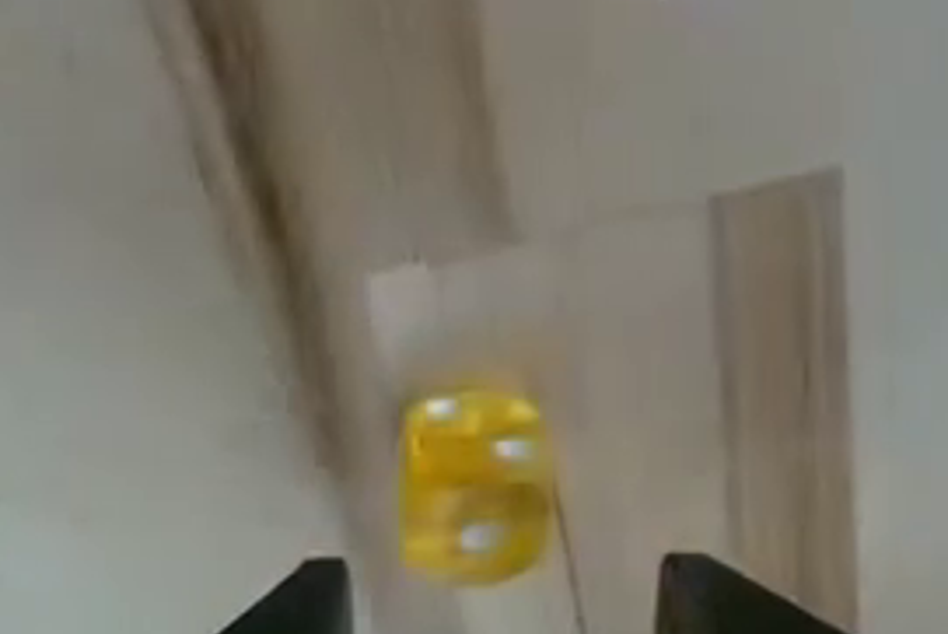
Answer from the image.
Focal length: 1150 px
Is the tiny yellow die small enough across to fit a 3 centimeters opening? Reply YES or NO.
YES
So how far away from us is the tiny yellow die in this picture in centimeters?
roughly 11.0 centimeters
